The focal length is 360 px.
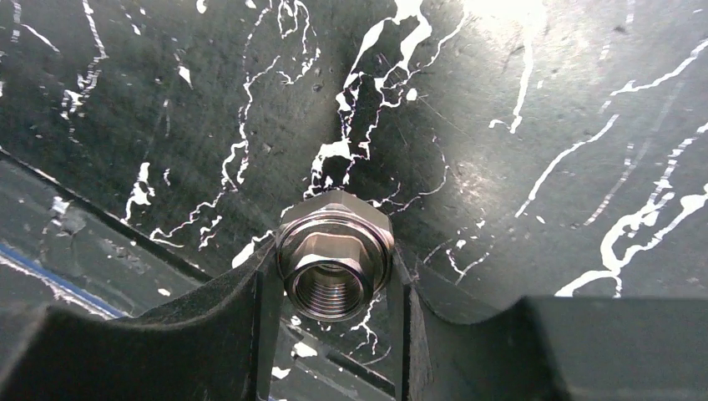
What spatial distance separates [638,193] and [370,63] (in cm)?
12.2

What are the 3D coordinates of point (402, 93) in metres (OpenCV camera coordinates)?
(0.019, -0.044, 0.146)

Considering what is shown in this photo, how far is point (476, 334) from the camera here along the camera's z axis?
0.150 ft

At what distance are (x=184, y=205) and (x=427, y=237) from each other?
0.12m

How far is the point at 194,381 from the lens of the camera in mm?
63

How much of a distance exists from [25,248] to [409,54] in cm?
25.7

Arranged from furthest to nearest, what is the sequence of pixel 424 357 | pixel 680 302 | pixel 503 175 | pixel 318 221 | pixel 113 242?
pixel 113 242 > pixel 503 175 > pixel 318 221 > pixel 424 357 > pixel 680 302

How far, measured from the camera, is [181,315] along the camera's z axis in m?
0.07

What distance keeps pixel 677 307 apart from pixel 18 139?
25.9 centimetres

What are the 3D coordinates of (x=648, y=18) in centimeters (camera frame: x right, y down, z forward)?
(10.0, -6.3, 12.2)

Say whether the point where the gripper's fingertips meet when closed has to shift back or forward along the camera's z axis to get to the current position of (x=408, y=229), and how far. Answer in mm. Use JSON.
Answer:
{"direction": "forward", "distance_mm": 23}

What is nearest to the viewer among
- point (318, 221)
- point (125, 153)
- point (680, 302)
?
point (680, 302)

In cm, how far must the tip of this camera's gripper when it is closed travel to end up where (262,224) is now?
5.3

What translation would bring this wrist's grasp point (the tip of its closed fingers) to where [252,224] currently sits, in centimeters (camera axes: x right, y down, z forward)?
(-4.5, -0.7, 3.7)

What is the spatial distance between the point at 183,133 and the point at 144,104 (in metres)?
0.02

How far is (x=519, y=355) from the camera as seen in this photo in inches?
1.62

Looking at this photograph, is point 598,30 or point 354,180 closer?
point 598,30

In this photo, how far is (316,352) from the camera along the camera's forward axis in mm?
223

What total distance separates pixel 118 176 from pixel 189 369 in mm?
163

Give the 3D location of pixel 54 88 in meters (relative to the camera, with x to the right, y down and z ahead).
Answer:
(-0.142, -0.055, 0.169)

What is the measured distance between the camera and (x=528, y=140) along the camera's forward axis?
0.15 metres

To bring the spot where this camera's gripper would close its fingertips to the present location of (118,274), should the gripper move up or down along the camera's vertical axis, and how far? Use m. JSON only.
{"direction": "down", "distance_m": 0.026}

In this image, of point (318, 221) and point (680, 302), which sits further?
point (318, 221)

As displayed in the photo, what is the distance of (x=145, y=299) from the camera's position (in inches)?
8.97

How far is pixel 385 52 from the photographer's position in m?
0.14

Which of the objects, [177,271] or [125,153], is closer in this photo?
[125,153]

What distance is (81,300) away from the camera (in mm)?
235
